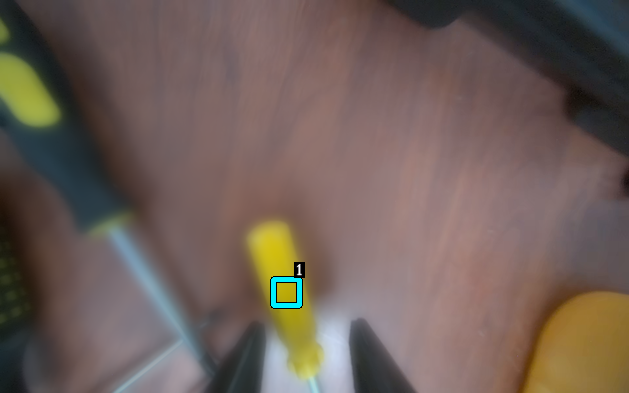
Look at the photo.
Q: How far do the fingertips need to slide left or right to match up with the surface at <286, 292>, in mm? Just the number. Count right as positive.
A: -10
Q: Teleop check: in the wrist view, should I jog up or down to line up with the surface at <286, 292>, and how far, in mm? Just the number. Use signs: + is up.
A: +14
